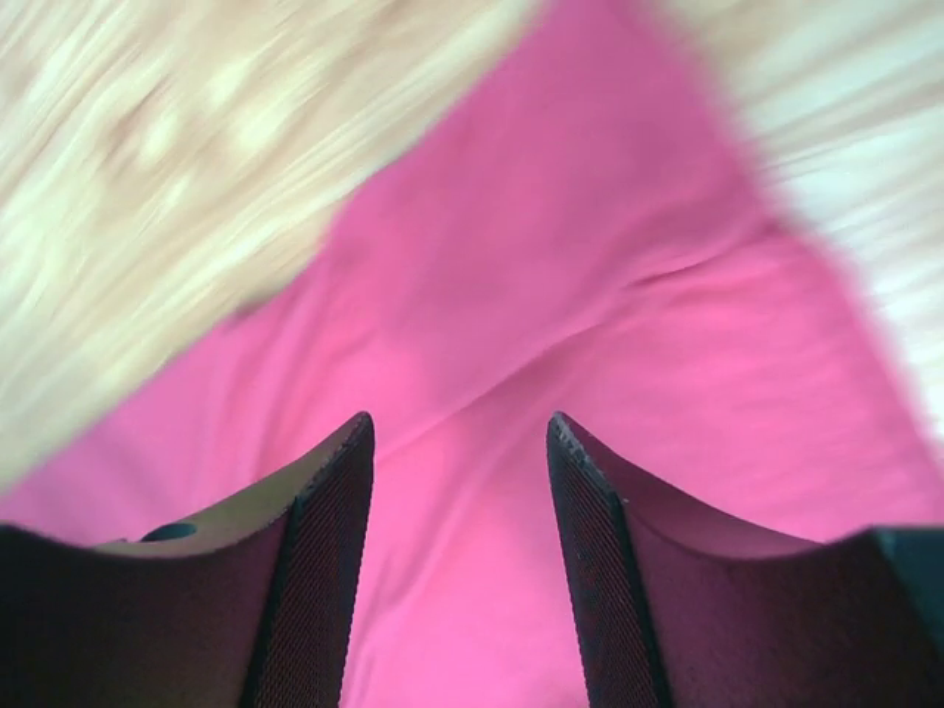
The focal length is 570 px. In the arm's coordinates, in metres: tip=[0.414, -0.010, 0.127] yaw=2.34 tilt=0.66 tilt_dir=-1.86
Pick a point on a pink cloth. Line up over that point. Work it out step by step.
Pink cloth: at (575, 251)
Spot straight below the gripper: (550, 332)
Offset right in the image ≈ 0.009 m
Offset up in the image ≈ 0.034 m
Image right, in the arm's axes = (cos(yaw), sin(yaw)) = (cos(2.34), sin(2.34)) = (-0.696, 0.718)
Image up, in the arm's axes = (-sin(yaw), cos(yaw)) = (-0.718, -0.696)
Move = offset right × image right + offset up × image up = 0.009 × (-0.696, 0.718) + 0.034 × (-0.718, -0.696) = (-0.031, -0.017) m
Goal = tip + move = (0.414, -0.010) + (-0.031, -0.017) = (0.383, -0.027) m
Distance to move = √((-0.031)² + (-0.017)²) = 0.035 m
Lined up before moving (within 0.02 m)? 0.035 ≥ 0.02, so no
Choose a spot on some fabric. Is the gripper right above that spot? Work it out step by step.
Fabric: at (188, 139)
Spot straight below the gripper: (550, 332)
Offset right in the image ≈ -0.178 m
Offset up in the image ≈ 0.082 m
Image right, in the arm's axes = (cos(yaw), sin(yaw)) = (cos(2.34), sin(2.34)) = (-0.696, 0.718)
Image up, in the arm's axes = (-sin(yaw), cos(yaw)) = (-0.718, -0.696)
Move = offset right × image right + offset up × image up = -0.178 × (-0.696, 0.718) + 0.082 × (-0.718, -0.696) = (0.065, -0.185) m
Goal = tip + move = (0.414, -0.010) + (0.065, -0.185) = (0.479, -0.195) m
Distance to move = √(0.065² + (-0.185)²) = 0.196 m
Lined up (within 0.02 m)? 0.196 ≥ 0.02, so no
